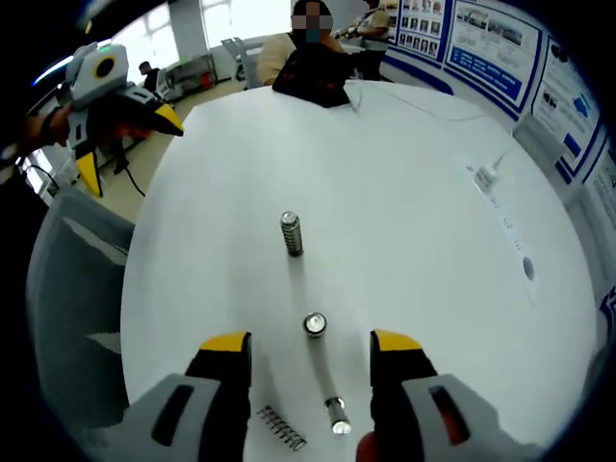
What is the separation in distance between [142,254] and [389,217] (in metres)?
0.323

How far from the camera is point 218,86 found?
282.4 centimetres

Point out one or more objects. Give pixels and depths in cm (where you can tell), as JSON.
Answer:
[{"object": "loose spring", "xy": [279, 425]}, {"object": "fitted spring", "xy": [292, 228], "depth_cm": 15.8}, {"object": "white table", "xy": [414, 212], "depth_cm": 22.6}]

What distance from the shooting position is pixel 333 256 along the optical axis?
0.656ft

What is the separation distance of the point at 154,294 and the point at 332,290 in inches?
8.02

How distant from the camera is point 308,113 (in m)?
0.360

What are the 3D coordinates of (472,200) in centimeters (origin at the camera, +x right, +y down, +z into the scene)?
(24.9, -5.8, 23.7)

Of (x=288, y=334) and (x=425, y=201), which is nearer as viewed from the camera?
(x=288, y=334)

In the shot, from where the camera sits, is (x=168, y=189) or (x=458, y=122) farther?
(x=458, y=122)

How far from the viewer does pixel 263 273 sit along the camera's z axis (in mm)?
192

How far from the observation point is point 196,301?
6.94 inches

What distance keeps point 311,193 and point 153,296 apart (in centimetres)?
23.1

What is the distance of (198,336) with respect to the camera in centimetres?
15.8

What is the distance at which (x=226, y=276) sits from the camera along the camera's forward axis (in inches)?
7.50

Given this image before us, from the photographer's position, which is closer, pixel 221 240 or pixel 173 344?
pixel 173 344

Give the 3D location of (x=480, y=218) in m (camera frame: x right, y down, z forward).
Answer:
(0.251, -0.030, 0.221)

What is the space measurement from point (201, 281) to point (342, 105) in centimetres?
43.6

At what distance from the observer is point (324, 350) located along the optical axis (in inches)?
6.10
